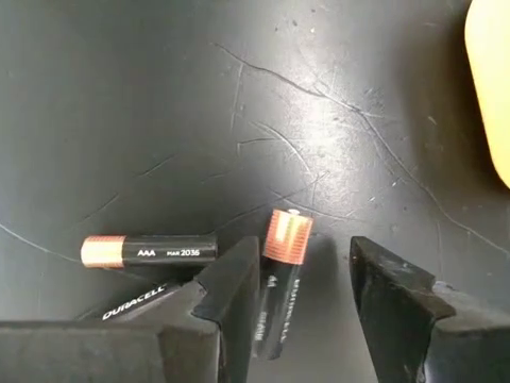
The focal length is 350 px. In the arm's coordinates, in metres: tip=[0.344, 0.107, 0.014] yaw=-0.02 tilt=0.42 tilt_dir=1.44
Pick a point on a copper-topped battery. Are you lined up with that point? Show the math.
Copper-topped battery: pixel (290, 228)
Where the gripper would land: (298, 249)
Offset right in the image ≈ -0.002 m
Offset up in the image ≈ 0.007 m
Image right, in the arm's axes = (cos(yaw), sin(yaw)) = (cos(-0.02), sin(-0.02)) = (1.000, -0.020)
Image up, in the arm's axes = (-sin(yaw), cos(yaw)) = (0.020, 1.000)
Move = offset right × image right + offset up × image up = -0.002 × (1.000, -0.020) + 0.007 × (0.020, 1.000) = (-0.002, 0.007) m
Target = tip + move = (0.344, 0.107) + (-0.002, 0.007) = (0.342, 0.114) m
Distance to move = √((-0.002)² + 0.007²) = 0.007 m
Lined up (within 0.02 m)? 0.007 < 0.02, so yes
